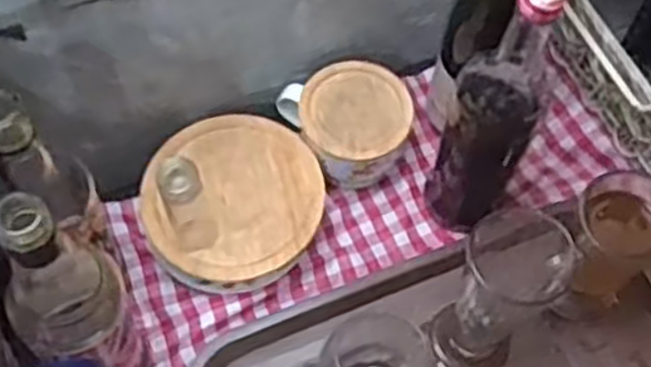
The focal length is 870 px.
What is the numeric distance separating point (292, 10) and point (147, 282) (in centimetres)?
26.2

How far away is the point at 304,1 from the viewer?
71.8 centimetres

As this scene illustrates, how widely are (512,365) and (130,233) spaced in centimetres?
34.8

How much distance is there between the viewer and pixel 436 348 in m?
0.724

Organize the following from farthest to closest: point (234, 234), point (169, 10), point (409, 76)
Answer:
point (409, 76), point (234, 234), point (169, 10)

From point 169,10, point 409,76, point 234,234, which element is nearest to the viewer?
point 169,10

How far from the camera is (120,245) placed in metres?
0.757

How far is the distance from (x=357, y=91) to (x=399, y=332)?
0.699 feet

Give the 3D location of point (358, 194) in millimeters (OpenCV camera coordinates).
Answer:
(30, 10, 796)

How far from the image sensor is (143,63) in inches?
27.11

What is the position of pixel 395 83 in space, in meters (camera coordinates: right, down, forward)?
(0.062, -0.088, 0.767)

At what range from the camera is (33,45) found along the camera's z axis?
61.4 centimetres

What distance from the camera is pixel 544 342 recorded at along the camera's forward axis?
740 mm

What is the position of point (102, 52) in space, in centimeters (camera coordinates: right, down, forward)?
(-16.9, -10.0, 65.3)

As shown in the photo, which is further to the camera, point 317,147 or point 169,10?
point 317,147

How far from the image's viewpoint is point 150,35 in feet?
2.181

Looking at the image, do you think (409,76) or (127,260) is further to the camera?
(409,76)

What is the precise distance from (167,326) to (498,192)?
0.316m

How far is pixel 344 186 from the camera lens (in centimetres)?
79.7

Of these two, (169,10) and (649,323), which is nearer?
(169,10)

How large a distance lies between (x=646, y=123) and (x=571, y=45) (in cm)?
11.0

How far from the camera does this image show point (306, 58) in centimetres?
78.5

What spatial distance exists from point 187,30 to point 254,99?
0.425 ft
